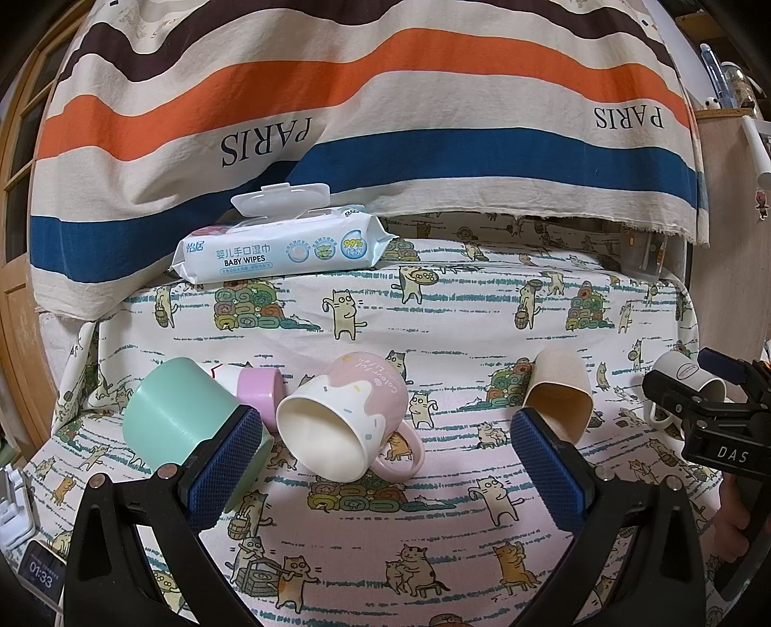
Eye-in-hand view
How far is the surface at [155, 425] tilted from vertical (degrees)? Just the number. 30
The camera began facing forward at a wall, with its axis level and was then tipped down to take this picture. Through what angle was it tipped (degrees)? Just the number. 16
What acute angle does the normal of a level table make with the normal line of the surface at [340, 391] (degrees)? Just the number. 17
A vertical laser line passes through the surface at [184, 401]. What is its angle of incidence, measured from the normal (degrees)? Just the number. 37
